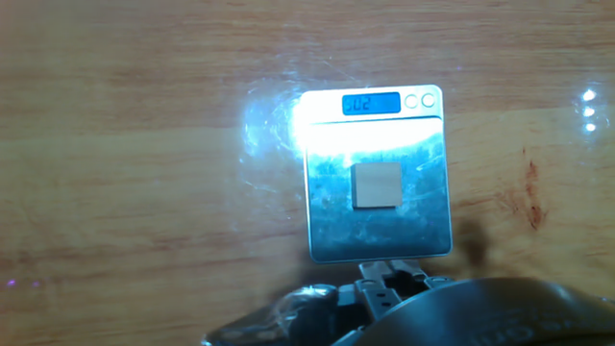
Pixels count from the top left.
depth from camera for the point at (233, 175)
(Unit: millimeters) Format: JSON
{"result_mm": 330}
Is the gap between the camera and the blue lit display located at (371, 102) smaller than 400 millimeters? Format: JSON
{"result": true}
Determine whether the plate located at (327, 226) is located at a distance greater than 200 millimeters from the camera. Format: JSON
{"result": true}
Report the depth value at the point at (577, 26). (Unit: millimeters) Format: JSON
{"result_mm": 338}
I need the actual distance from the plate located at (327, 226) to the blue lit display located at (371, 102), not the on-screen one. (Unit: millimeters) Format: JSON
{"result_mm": 97}
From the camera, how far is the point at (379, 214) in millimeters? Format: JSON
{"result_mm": 317}
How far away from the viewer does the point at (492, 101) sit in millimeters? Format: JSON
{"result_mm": 335}
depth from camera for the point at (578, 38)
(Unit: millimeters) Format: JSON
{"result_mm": 338}
